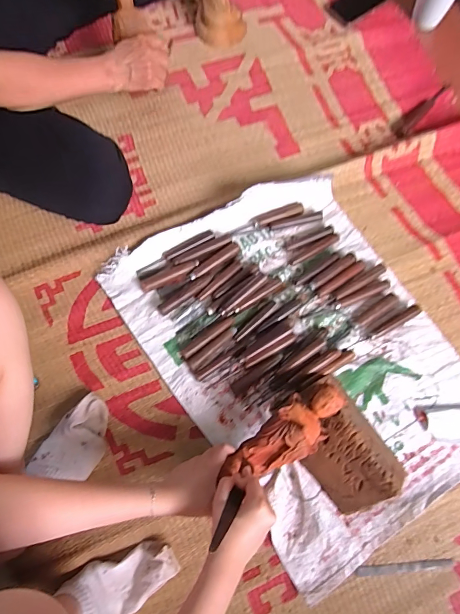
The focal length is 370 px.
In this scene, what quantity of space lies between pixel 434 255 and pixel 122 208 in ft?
2.009

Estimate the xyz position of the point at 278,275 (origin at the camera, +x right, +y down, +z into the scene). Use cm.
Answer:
(8.9, -4.8, 73.3)

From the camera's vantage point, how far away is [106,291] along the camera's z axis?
69.6cm

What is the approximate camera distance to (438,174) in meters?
0.882

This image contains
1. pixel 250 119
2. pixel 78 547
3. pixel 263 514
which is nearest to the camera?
pixel 263 514

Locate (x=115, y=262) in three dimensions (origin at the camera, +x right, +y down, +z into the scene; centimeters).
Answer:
(-21.5, -7.3, 70.5)

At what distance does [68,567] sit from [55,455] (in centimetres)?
17.3

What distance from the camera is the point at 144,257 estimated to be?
720 mm

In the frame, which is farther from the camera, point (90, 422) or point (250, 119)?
point (250, 119)

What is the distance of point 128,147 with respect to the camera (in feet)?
2.765

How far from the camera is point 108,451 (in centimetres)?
58.0

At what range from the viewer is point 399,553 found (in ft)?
1.776

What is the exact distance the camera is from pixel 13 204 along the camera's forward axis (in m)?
0.751

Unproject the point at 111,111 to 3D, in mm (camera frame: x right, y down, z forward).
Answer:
(-256, -397, 872)

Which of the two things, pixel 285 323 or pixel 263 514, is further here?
pixel 285 323

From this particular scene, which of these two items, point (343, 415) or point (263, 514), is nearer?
point (263, 514)

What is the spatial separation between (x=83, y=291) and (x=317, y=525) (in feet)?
1.903

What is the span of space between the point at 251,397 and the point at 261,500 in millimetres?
238

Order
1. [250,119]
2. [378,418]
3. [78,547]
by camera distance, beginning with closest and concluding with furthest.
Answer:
[78,547]
[378,418]
[250,119]

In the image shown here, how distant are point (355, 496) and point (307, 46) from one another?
0.991m

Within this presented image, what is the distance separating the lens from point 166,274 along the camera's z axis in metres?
0.716

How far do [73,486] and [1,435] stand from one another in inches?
3.70

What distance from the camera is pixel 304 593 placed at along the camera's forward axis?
498 millimetres
